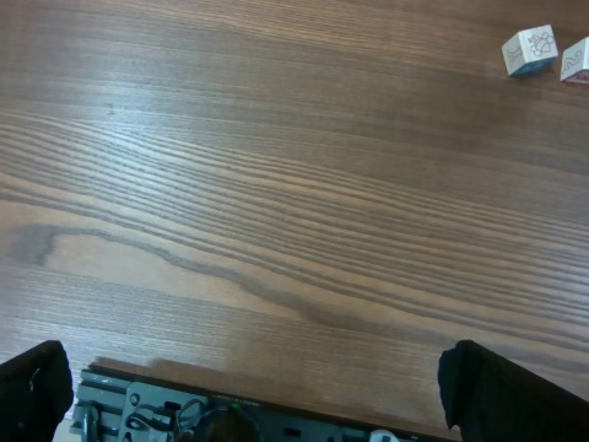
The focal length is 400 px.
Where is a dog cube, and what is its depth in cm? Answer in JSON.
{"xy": [529, 50], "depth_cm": 36.0}
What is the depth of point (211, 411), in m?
0.358
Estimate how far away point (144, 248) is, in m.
0.393
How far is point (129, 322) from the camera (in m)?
0.391
